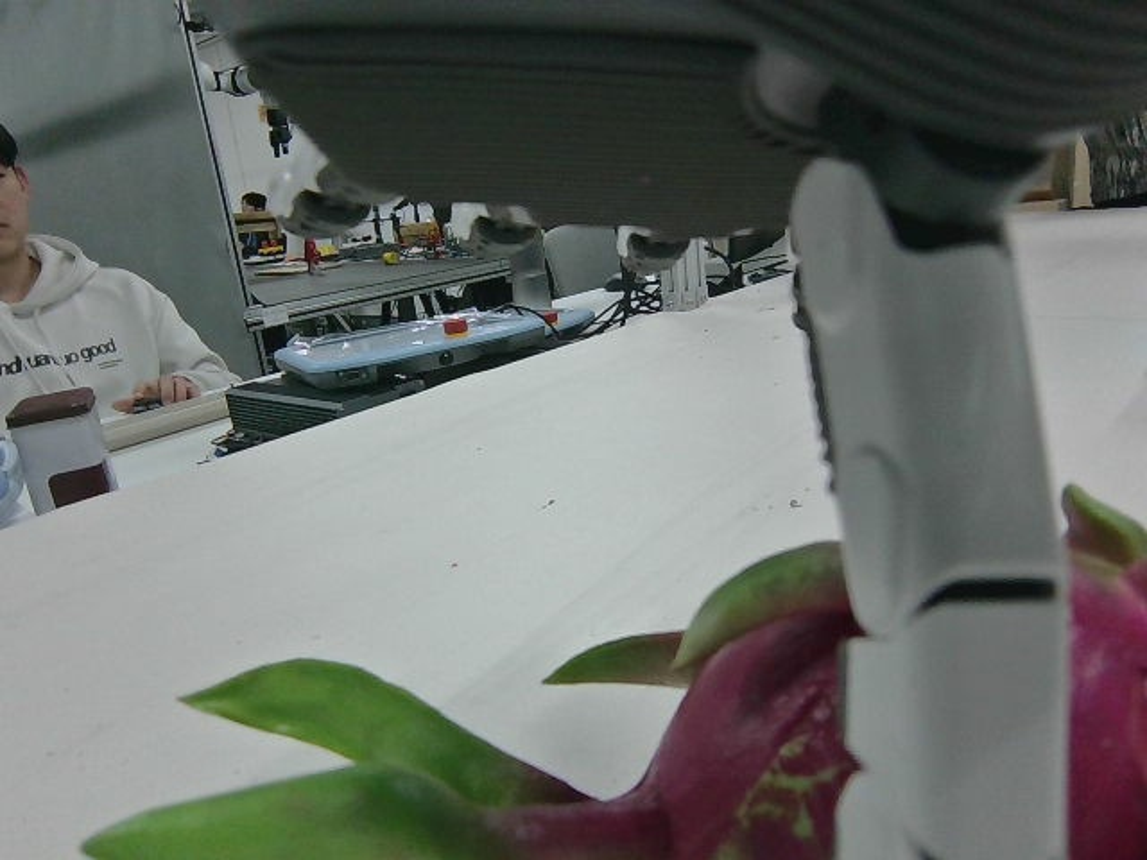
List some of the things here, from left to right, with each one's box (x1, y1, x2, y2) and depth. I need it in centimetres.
1. white brown container: [7, 387, 116, 514]; 65.9 cm
2. red dragon fruit: [84, 487, 1147, 860]; 12.5 cm
3. light blue plastic device: [274, 308, 593, 389]; 91.6 cm

